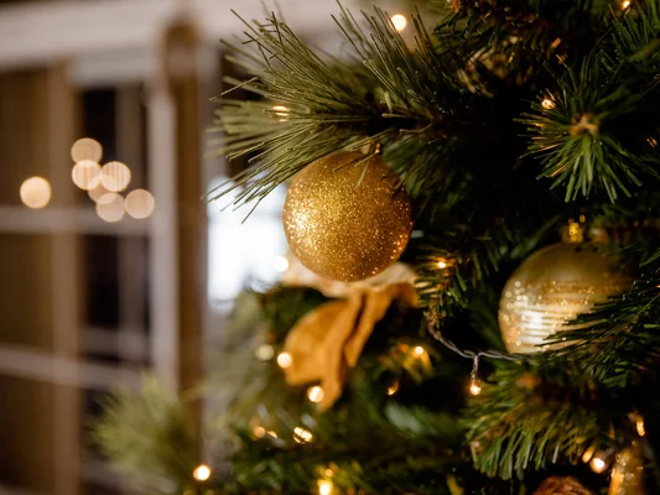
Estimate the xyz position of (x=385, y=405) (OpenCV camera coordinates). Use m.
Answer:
(0.05, 0.13, 0.56)

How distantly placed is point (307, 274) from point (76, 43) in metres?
1.21

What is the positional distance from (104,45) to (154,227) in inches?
16.1

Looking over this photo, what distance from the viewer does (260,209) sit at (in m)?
1.29

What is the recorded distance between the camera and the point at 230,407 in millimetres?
690

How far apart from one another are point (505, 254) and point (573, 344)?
11 cm

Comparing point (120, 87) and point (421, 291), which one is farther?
point (120, 87)

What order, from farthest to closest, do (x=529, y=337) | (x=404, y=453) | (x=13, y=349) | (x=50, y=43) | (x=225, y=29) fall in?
1. (x=13, y=349)
2. (x=50, y=43)
3. (x=225, y=29)
4. (x=404, y=453)
5. (x=529, y=337)

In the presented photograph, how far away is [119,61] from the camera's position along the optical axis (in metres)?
1.53

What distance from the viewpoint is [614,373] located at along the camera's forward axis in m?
0.33

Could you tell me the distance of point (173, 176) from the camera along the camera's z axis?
4.30 feet

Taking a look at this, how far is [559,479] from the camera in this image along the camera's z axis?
37cm

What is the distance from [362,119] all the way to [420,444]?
229 millimetres

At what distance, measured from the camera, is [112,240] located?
1642mm

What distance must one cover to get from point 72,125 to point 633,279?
154cm

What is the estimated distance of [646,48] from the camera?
274 millimetres

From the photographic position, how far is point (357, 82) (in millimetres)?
431

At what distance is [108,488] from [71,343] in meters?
0.37

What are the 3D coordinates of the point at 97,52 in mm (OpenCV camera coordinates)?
(-520, -436, 1523)

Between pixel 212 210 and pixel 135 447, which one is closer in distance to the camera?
pixel 135 447

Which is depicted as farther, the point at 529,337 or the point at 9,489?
the point at 9,489

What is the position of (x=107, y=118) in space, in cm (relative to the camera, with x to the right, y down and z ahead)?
(-53, -31, 163)

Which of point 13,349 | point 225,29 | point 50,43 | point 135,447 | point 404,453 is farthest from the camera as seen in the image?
point 13,349
